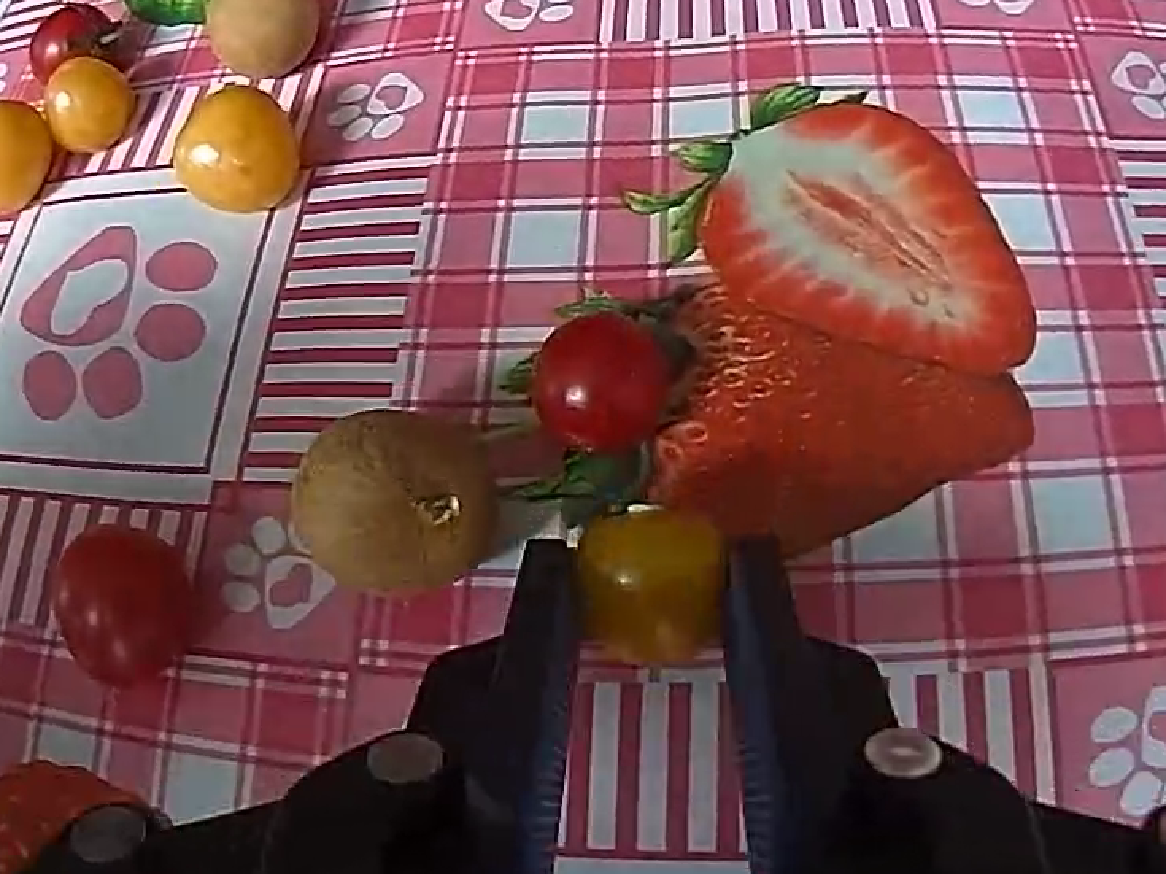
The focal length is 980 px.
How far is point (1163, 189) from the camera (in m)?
0.16
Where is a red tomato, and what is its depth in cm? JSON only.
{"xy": [116, 585], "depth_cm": 12.1}
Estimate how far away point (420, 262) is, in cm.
16.5
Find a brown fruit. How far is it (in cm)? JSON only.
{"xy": [391, 491], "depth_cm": 12.3}
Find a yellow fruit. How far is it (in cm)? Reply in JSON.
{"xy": [232, 148], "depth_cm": 16.3}
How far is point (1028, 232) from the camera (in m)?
0.15
